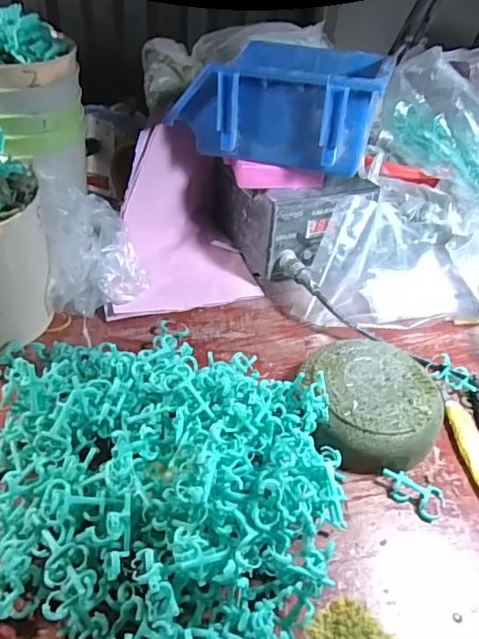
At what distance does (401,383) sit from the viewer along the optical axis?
14.51 inches

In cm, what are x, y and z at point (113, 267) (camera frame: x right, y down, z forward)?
(-10.9, -4.5, 43.7)

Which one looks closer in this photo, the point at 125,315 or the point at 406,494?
the point at 406,494

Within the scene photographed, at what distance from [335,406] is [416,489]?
2.94 inches

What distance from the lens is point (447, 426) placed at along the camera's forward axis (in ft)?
1.256

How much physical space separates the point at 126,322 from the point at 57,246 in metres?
0.084

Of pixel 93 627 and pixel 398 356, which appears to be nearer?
pixel 93 627

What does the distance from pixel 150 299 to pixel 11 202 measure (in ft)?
0.481

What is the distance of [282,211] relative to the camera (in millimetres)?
445

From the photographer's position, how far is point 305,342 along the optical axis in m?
0.442

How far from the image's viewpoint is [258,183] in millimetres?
454

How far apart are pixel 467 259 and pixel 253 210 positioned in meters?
0.208

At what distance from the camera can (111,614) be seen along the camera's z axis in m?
0.265

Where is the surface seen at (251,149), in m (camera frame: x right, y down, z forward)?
(0.010, -0.148, 0.440)

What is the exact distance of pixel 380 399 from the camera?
356mm

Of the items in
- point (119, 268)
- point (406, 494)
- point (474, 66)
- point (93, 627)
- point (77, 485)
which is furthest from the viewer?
point (474, 66)

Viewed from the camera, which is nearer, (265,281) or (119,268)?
(119,268)

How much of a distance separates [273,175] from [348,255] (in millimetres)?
99

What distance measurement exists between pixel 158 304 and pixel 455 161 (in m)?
0.359

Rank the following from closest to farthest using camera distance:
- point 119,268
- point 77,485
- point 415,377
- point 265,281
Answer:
point 77,485 → point 415,377 → point 119,268 → point 265,281

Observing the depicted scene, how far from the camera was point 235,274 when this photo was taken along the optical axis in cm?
50.2

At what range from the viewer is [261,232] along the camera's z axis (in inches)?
18.26

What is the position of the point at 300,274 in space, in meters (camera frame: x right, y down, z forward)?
(0.054, -0.040, 0.449)
